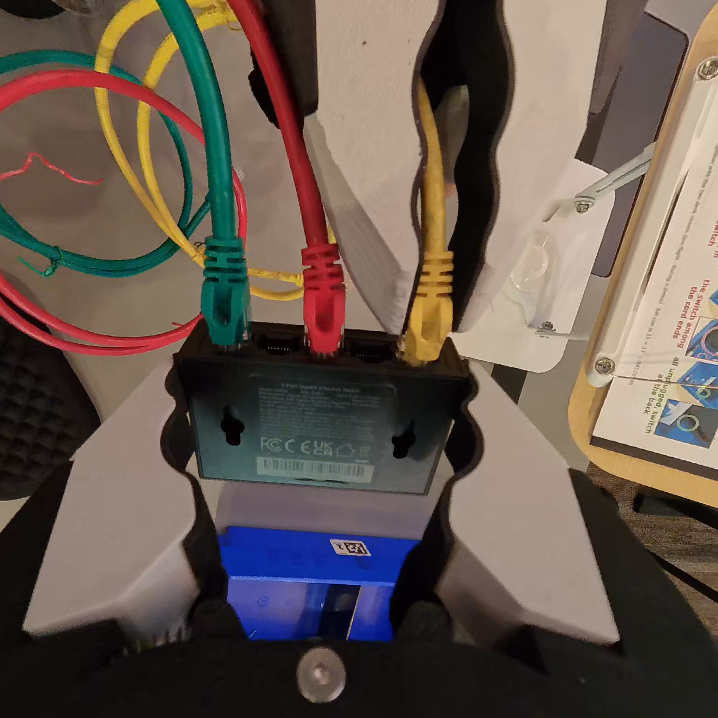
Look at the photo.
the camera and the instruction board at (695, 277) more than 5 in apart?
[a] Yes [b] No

[a] Yes

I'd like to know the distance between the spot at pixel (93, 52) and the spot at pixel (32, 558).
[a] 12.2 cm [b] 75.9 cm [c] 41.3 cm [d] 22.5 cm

[c] 41.3 cm

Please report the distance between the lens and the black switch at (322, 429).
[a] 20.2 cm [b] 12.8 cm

[b] 12.8 cm

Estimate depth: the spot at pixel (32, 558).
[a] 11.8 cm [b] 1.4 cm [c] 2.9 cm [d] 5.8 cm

[d] 5.8 cm

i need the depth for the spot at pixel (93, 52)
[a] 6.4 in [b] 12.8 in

[b] 12.8 in

